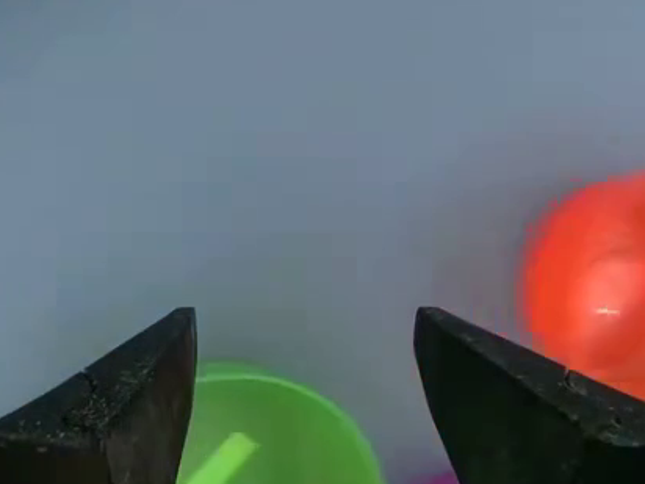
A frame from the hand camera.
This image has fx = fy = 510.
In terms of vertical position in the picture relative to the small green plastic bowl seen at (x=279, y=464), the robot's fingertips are further up.
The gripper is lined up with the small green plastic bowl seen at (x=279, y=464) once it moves 2mm to the left and 110mm down.
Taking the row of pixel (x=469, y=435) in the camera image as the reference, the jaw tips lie above it.
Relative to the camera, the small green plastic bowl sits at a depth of 221mm.
